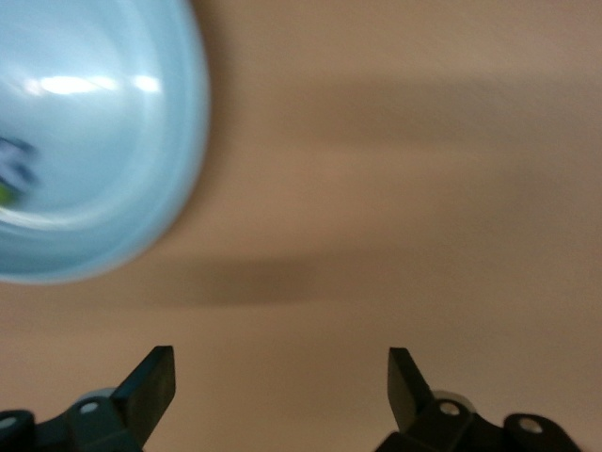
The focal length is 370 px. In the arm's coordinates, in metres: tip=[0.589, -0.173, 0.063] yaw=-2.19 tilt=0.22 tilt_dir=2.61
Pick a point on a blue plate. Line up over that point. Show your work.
Blue plate: at (105, 80)
Spot straight below the gripper: (285, 295)
Offset right in the picture ≈ -0.085 m
Offset up in the picture ≈ 0.127 m
Picture right, in the arm's axes = (cos(yaw), sin(yaw)) = (cos(-2.19), sin(-2.19)) = (-0.580, -0.814)
Picture up, in the arm's axes = (-sin(yaw), cos(yaw)) = (0.814, -0.580)
Move = offset right · picture right + offset up · picture up = -0.085 · (-0.580, -0.814) + 0.127 · (0.814, -0.580) = (0.153, -0.004) m
Goal = tip + move = (0.589, -0.173) + (0.153, -0.004) = (0.742, -0.177) m
Length of the move = √(0.153² + (-0.004)²) = 0.153 m
Lined up already (within 0.02 m)? 0.153 ≥ 0.02, so no
